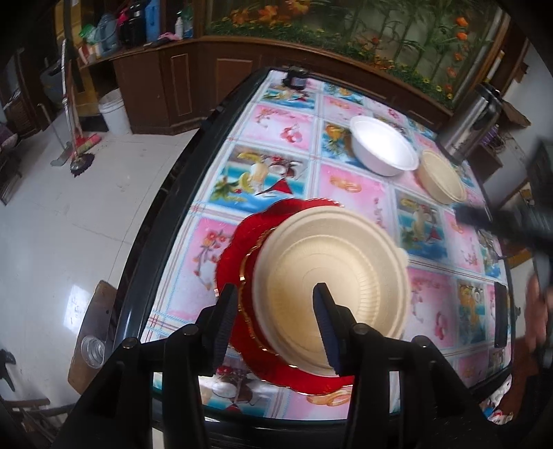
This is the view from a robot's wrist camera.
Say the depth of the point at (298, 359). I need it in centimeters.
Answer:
13
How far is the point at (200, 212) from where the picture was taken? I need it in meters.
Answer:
0.26
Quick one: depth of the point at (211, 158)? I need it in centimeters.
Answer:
31
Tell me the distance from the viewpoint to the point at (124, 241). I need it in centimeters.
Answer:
96
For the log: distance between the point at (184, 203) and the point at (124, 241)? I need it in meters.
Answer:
1.00
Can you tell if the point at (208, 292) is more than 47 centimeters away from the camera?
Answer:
No
